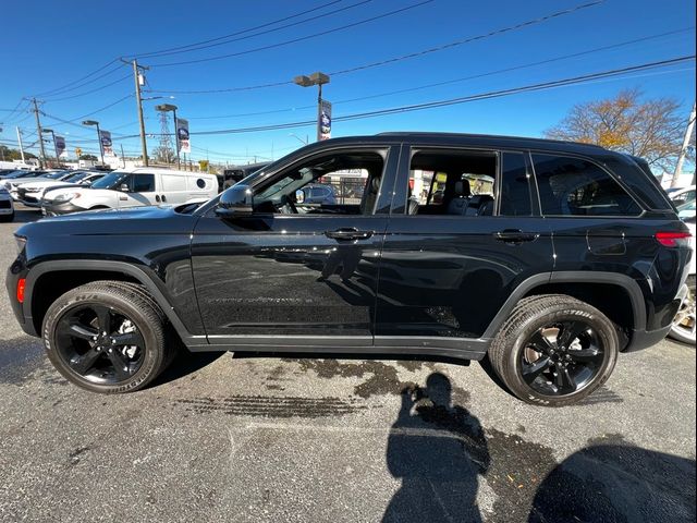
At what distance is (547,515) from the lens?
5.79 ft

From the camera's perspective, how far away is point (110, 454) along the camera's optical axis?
2039 mm

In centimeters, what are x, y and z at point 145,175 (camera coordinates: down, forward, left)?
(-252, 1022, 598)

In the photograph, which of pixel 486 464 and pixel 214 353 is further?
pixel 214 353

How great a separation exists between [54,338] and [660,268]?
4230mm

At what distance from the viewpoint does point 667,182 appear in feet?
76.3

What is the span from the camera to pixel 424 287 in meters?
2.31

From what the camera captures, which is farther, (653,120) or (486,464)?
(653,120)

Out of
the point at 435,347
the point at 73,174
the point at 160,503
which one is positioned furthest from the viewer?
the point at 73,174

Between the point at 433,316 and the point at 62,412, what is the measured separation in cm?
263

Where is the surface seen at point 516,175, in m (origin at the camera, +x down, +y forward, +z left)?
(-0.59, 2.39, -1.16)

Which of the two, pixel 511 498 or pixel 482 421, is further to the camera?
pixel 482 421

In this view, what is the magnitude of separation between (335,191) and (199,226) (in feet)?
5.32

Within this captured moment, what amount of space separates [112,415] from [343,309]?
1.72m

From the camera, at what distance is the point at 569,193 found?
2412mm

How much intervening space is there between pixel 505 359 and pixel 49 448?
9.79 ft

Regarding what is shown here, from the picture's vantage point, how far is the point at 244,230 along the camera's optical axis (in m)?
2.27

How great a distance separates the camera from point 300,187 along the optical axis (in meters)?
3.07

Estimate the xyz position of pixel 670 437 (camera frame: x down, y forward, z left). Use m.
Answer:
(1.17, 2.32, -2.15)

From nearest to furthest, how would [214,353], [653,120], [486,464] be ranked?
[486,464] < [214,353] < [653,120]

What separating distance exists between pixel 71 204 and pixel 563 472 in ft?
36.9

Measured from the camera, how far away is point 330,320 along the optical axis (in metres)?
2.41

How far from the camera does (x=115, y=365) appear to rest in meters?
2.51
